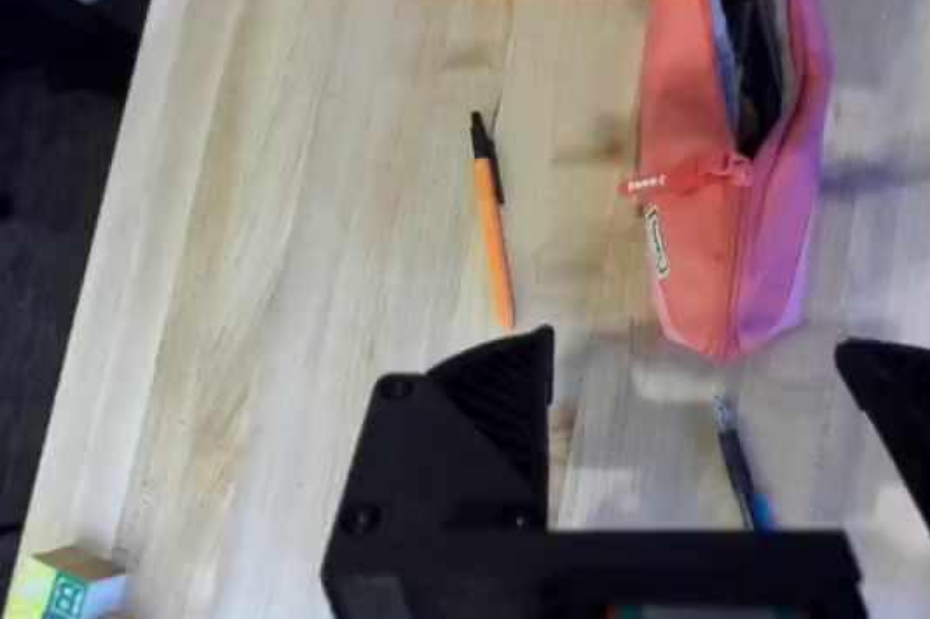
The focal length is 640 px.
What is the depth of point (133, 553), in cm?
45.6
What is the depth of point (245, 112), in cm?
47.6
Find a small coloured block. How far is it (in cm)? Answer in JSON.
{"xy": [63, 590], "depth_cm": 42.9}
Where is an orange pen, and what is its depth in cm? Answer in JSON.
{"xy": [492, 218], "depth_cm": 40.8}
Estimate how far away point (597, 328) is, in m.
0.39
